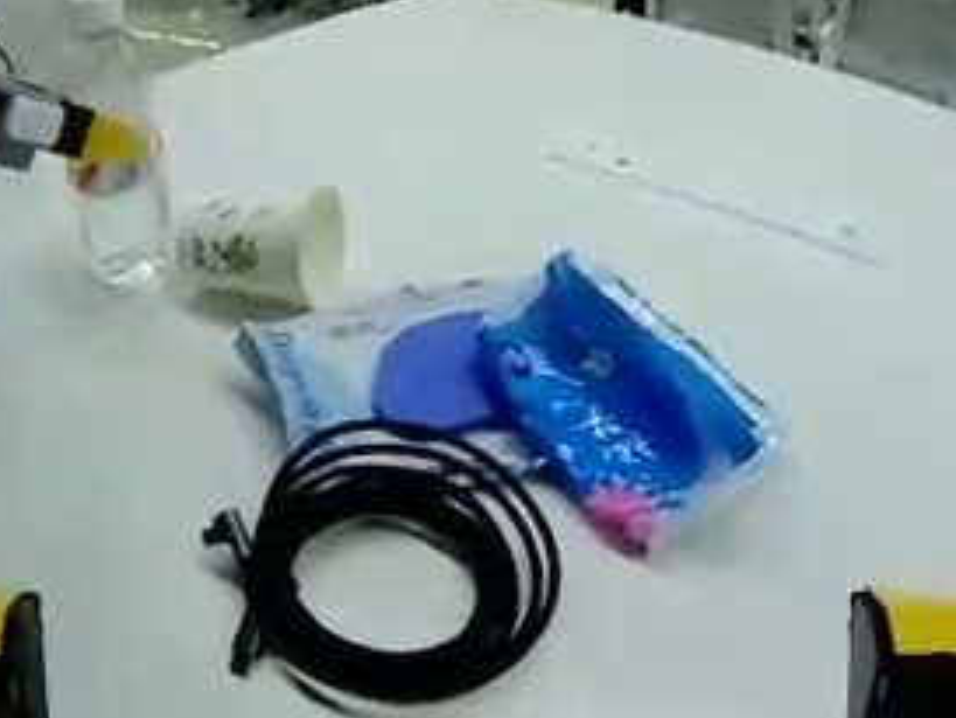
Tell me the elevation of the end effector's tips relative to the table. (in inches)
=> about 5.2 inches
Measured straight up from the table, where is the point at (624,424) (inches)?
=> about 0.9 inches
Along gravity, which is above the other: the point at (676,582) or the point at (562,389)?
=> the point at (562,389)
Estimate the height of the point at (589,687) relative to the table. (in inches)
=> about 0.0 inches
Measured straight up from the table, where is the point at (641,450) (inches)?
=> about 0.8 inches
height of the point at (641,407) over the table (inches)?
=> about 1.2 inches
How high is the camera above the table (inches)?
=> about 9.8 inches
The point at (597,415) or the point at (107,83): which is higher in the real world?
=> the point at (107,83)
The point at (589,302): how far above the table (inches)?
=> about 2.3 inches
